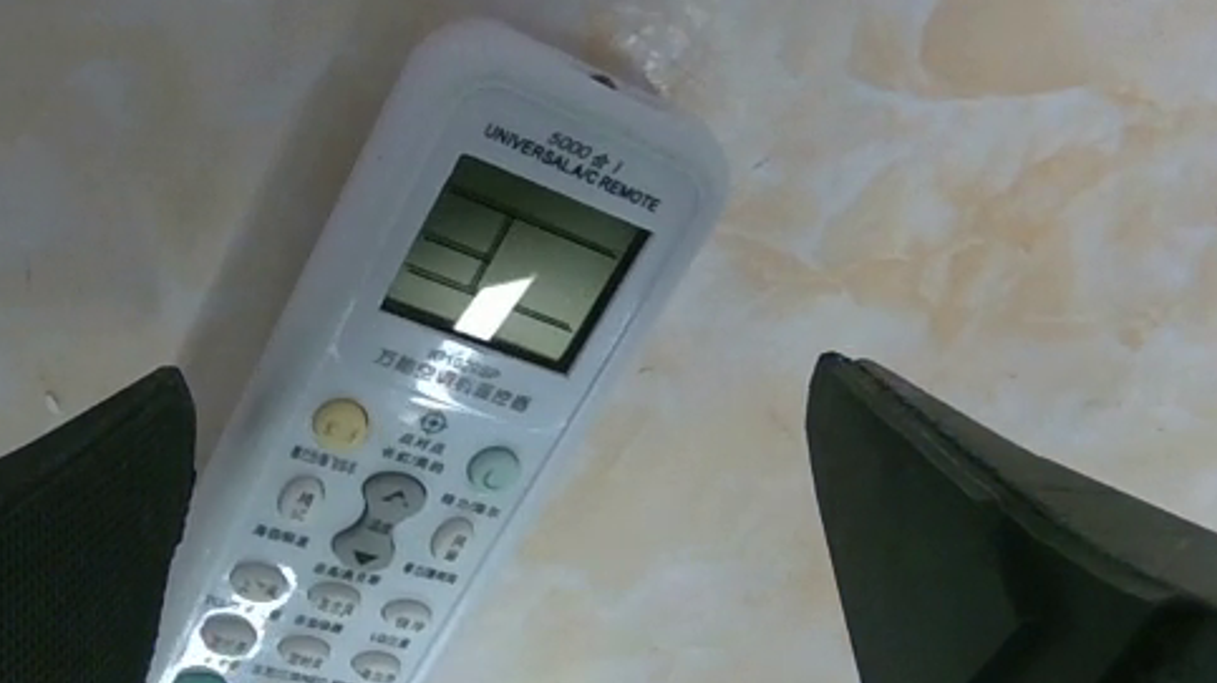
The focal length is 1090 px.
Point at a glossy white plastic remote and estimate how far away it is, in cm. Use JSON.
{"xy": [525, 215], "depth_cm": 14.6}
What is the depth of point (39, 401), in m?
0.166
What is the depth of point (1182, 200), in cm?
19.9
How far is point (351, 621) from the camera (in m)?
0.171
